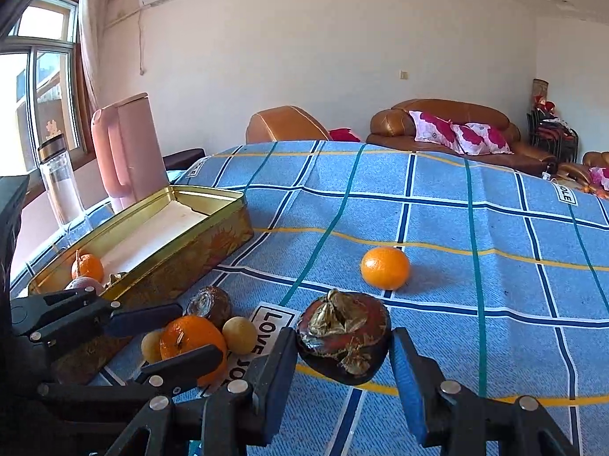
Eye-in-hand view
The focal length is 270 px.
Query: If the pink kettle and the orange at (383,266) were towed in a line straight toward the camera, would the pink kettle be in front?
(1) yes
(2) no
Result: 2
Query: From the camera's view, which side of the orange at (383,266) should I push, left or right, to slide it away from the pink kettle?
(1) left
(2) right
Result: 1
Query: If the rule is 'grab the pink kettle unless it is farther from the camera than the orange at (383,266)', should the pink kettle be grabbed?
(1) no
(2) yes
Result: 1
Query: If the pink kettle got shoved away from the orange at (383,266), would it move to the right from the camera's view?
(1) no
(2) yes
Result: 1
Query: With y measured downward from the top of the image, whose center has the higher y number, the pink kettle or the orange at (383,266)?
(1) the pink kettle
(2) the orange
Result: 2
